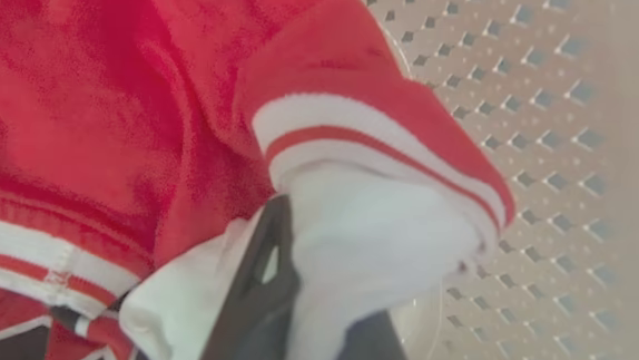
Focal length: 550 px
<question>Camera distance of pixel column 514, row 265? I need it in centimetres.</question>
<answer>The estimated depth of pixel column 514, row 265 from the camera is 19.9 cm.</answer>
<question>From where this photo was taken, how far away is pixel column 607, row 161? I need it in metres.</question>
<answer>From the lens, pixel column 607, row 161 is about 0.152 m away.</answer>
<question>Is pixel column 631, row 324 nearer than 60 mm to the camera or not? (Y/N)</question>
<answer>N</answer>
